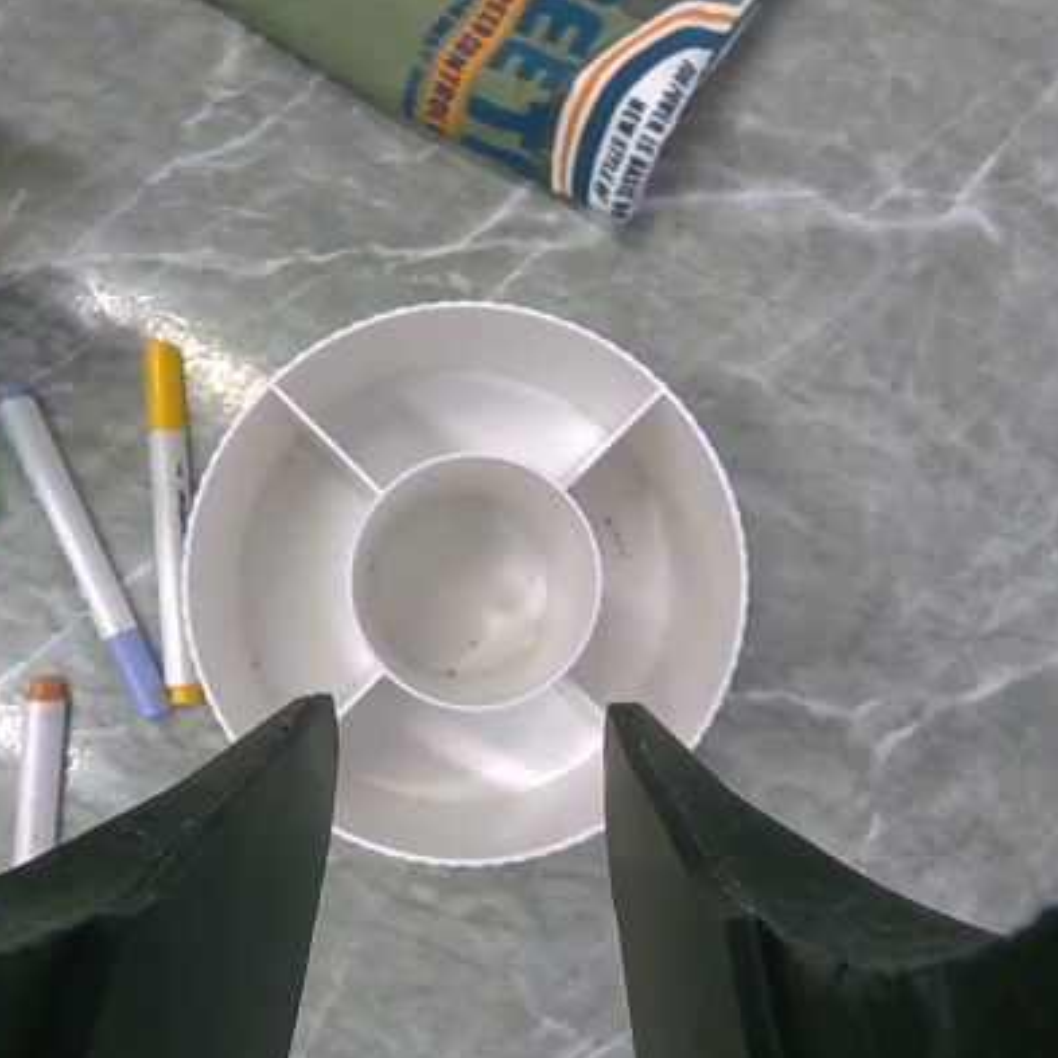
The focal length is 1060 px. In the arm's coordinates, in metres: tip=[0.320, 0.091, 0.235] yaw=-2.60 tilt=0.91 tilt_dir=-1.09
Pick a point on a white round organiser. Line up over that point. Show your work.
White round organiser: pixel (467, 523)
Where the gripper would land: (450, 680)
Offset right in the image ≈ 0.007 m
Offset up in the image ≈ 0.046 m
Image right, in the arm's axes = (cos(yaw), sin(yaw)) = (cos(-2.60), sin(-2.60)) = (-0.857, -0.516)
Image up, in the arm's axes = (-sin(yaw), cos(yaw)) = (0.516, -0.857)
Move = offset right × image right + offset up × image up = 0.007 × (-0.857, -0.516) + 0.046 × (0.516, -0.857) = (0.018, -0.043) m
New position = tip + move = (0.320, 0.091) + (0.018, -0.043) = (0.338, 0.048) m
Length of the move = √(0.018² + (-0.043)²) = 0.047 m
Lined up before moving (within 0.02 m)? 0.047 ≥ 0.02, so no
